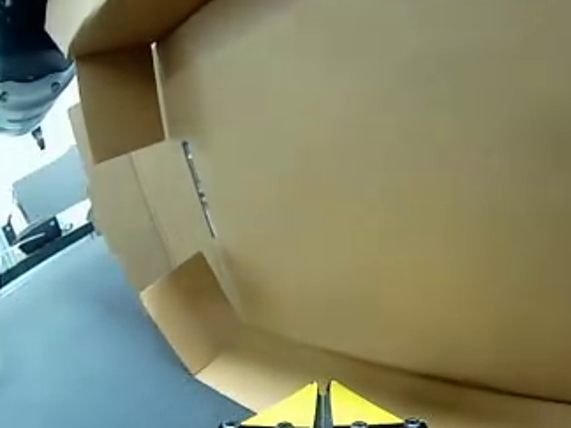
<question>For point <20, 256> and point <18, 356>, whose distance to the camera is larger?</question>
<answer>Point <20, 256>.</answer>
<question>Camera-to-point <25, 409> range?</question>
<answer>Roughly 14.8 cm.</answer>
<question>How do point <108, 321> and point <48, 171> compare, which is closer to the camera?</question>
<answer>Point <108, 321>.</answer>
